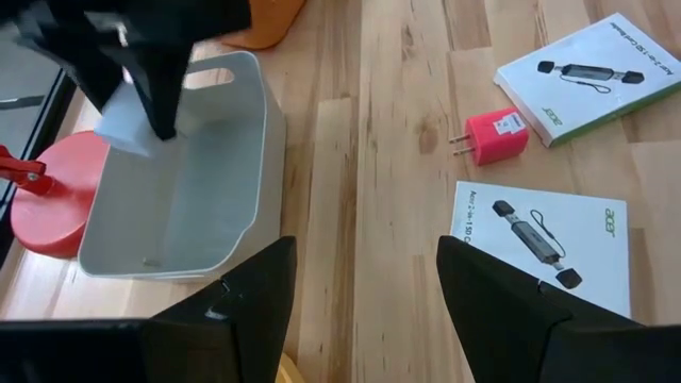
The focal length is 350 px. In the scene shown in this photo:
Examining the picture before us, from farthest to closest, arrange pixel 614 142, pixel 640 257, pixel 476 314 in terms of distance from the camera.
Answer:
pixel 614 142, pixel 640 257, pixel 476 314

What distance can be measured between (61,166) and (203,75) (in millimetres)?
193

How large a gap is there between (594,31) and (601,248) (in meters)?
0.204

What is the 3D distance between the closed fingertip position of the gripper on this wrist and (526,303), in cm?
5.1

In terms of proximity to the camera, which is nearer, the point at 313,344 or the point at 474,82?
the point at 313,344

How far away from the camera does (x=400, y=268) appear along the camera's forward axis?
28.3 centimetres

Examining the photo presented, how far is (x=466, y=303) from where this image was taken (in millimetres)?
86

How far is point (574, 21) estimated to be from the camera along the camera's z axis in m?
0.336

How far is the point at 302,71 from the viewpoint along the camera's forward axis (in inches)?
15.50

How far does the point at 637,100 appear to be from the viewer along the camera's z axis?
276 millimetres

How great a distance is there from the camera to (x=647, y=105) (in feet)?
0.932

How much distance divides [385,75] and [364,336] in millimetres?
258

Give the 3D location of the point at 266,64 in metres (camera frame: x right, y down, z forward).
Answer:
(-0.091, -0.156, 0.412)

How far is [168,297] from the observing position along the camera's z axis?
1.056 ft

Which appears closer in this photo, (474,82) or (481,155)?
(481,155)

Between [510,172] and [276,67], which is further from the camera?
[276,67]

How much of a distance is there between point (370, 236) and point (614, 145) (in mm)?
213

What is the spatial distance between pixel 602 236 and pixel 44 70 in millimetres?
718

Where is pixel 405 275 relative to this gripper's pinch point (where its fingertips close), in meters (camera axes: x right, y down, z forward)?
(0.041, 0.046, 0.170)

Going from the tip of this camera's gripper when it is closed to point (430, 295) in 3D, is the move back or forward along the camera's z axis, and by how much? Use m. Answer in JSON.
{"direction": "forward", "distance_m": 0.160}

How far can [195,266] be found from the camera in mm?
324

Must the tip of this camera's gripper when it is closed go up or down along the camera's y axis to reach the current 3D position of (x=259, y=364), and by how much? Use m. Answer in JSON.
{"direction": "down", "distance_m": 0.017}

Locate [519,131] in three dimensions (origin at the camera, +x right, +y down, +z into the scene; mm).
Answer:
(137, -49, 266)

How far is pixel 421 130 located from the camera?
32.8cm

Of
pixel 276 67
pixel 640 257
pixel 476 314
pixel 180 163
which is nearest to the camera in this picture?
pixel 476 314

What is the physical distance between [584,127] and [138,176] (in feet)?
1.298

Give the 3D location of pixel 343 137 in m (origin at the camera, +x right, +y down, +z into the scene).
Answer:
(0.000, -0.057, 0.345)
